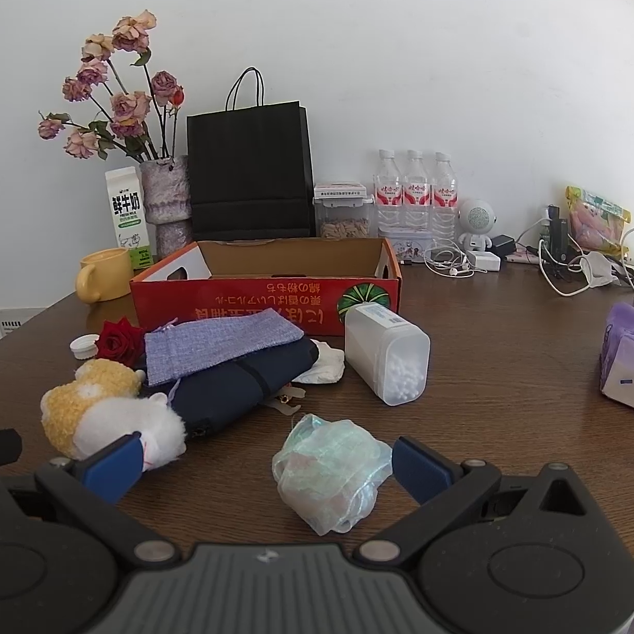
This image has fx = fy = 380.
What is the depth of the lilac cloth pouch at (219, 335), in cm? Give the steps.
Actual size ≈ 14.2 cm
Edge pixels: (145, 360), (281, 316)
Size in the image = √((281 − 145)² + (360 − 316)²) = 143 px
Distance from the camera = focal length × actual size ÷ size in the image = 380 × 14.2 ÷ 143 = 37.7 cm
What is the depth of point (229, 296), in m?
0.437
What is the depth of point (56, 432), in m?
0.247
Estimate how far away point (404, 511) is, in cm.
21.5
